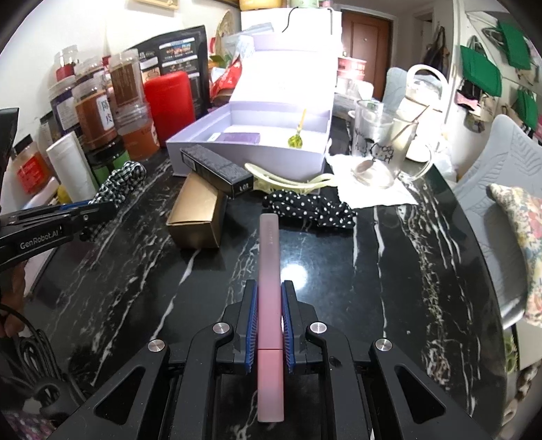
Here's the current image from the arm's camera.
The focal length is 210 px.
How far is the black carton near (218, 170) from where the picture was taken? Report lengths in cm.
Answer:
~20.3 centimeters
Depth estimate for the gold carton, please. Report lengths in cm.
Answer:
~18.0 centimeters
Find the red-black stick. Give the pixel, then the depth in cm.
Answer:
No red-black stick in view, so I can't say.
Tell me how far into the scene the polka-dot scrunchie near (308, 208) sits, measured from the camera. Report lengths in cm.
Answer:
~21.3 centimeters
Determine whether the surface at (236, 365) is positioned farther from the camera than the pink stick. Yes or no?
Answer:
No
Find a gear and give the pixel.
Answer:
This photo doesn't show any gear.
